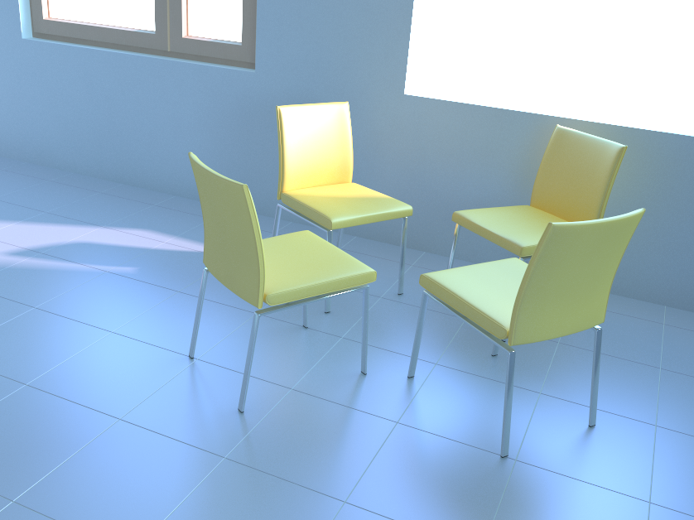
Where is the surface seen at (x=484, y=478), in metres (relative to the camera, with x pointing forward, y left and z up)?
(1.98, -0.37, -0.59)

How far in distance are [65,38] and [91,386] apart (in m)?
2.49

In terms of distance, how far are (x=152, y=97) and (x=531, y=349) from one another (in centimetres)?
233

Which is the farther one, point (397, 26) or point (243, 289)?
point (397, 26)

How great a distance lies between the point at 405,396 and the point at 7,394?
1199mm

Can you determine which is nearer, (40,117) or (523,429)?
(523,429)

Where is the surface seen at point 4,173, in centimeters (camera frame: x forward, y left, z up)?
(408, 192, 49)

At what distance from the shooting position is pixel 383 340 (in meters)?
2.64

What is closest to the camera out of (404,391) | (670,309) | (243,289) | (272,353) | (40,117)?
(243,289)

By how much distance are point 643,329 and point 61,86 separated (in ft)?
10.5

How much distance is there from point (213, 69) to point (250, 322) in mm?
1506

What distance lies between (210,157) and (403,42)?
3.91 feet

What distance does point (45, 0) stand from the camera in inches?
156

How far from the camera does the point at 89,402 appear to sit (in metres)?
2.15

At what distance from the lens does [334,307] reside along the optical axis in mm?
2851

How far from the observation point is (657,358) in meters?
2.67

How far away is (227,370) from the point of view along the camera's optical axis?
2.37 meters

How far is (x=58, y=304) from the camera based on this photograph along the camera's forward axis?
2.70 metres

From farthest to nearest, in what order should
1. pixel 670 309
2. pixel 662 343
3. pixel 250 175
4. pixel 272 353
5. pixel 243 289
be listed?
1. pixel 250 175
2. pixel 670 309
3. pixel 662 343
4. pixel 272 353
5. pixel 243 289

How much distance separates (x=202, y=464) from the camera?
1941mm

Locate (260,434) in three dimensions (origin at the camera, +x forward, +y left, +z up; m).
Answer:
(2.08, 0.25, -0.49)

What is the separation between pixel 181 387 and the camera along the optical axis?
7.42 ft

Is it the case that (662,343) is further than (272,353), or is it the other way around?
(662,343)
